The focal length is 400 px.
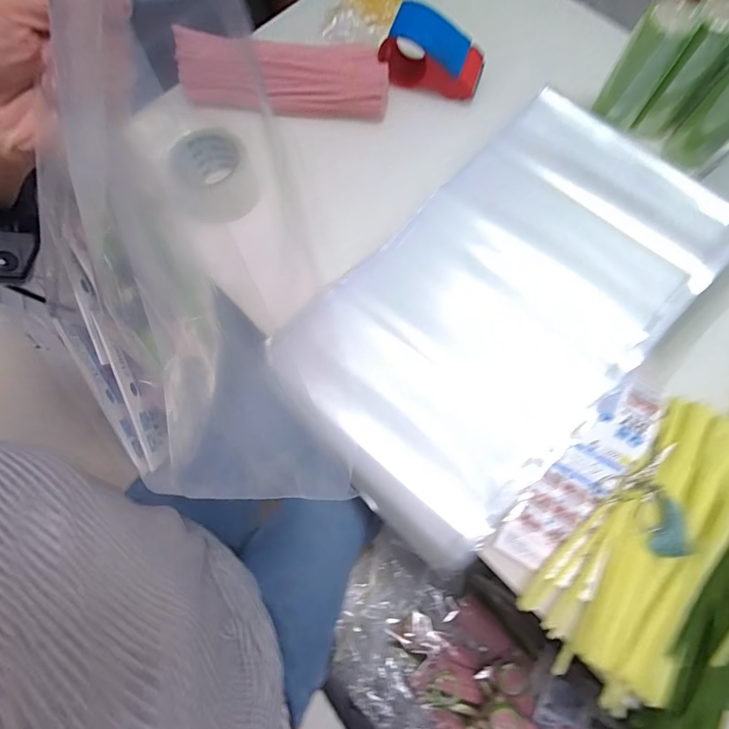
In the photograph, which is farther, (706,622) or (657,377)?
(657,377)

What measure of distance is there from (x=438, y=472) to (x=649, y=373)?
0.291 m

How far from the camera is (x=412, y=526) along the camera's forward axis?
449mm

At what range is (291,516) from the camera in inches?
21.08

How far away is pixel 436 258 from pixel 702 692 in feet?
1.714

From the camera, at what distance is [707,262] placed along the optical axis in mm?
491

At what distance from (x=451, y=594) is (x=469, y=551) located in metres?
0.584

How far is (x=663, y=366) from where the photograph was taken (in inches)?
18.98

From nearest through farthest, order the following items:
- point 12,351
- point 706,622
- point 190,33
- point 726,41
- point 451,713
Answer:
point 706,622
point 726,41
point 190,33
point 12,351
point 451,713

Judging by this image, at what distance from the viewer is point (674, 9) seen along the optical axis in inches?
17.90

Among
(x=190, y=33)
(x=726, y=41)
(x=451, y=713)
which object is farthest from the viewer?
(x=451, y=713)

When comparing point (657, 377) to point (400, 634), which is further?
point (400, 634)

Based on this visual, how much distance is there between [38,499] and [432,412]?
36.0 cm

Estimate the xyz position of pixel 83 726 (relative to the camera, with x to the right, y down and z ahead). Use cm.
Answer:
(-13.1, 16.9, 19.2)

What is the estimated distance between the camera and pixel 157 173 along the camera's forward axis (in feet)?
1.738

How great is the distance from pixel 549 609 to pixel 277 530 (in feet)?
1.085

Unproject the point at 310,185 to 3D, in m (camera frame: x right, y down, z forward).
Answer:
(-0.093, -0.314, 0.693)

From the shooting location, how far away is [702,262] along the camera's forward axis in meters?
0.492

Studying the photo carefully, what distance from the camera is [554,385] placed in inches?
18.40

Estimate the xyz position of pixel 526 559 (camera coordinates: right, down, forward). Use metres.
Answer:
(0.179, 0.213, 0.433)

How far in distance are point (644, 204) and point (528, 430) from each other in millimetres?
361

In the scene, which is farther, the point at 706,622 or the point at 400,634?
the point at 400,634

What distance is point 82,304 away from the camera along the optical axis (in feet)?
0.862
